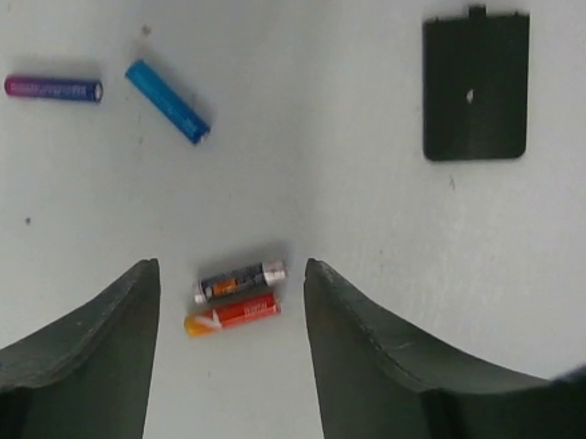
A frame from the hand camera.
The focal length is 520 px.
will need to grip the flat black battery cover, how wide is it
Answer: 3.8 cm.
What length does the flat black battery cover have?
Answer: 5.9 cm.
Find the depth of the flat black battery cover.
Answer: 20.0 cm.
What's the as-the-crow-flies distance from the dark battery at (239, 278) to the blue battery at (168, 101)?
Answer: 8.1 cm.
